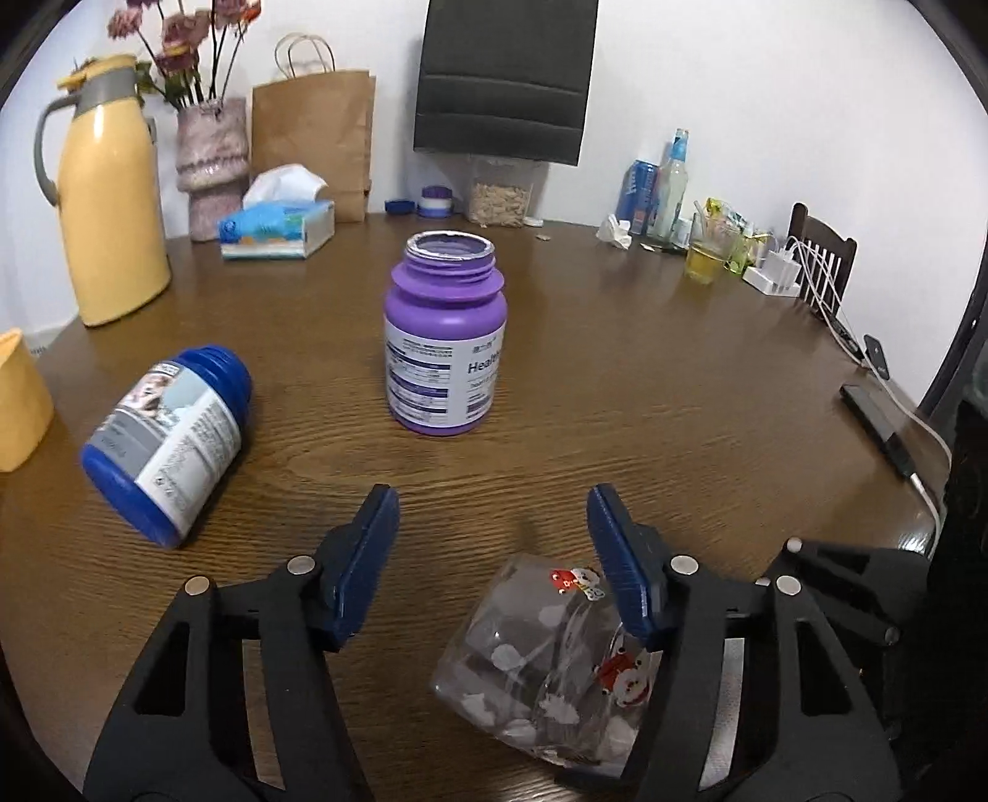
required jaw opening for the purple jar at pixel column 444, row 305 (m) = 0.057
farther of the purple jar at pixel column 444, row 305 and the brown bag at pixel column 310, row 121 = brown bag
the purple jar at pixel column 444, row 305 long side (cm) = 10.7
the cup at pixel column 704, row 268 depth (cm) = 52.7
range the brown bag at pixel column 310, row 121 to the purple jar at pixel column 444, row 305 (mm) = 537
